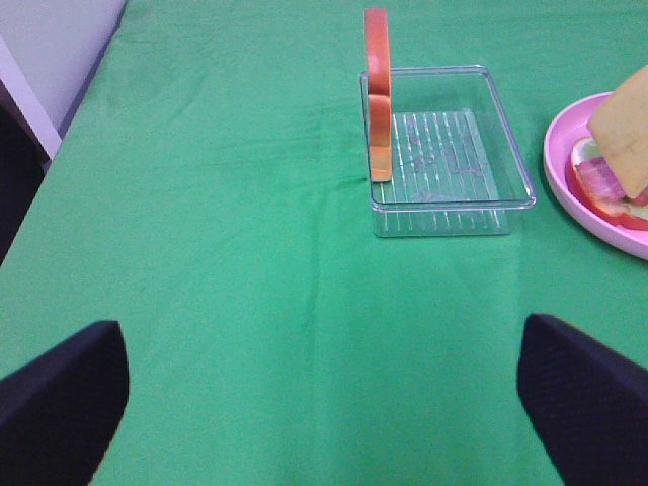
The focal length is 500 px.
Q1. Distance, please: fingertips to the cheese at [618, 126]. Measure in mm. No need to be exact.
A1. 395

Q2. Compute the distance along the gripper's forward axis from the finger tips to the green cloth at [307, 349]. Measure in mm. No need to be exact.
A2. 222

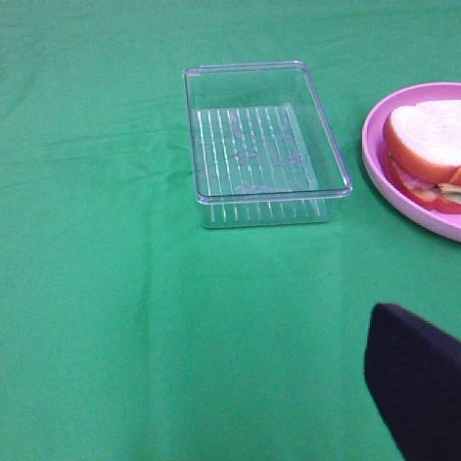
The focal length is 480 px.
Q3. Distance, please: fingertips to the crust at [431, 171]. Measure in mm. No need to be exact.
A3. 375

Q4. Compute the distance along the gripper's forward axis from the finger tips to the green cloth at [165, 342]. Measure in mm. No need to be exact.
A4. 218

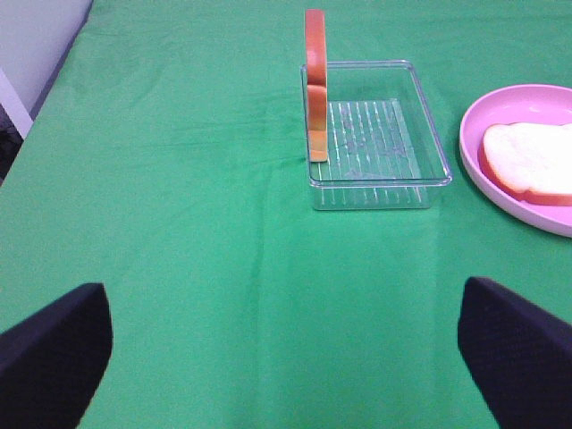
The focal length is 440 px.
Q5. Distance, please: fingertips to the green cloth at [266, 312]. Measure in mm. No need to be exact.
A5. 269

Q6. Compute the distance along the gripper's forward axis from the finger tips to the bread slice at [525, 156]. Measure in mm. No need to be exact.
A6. 336

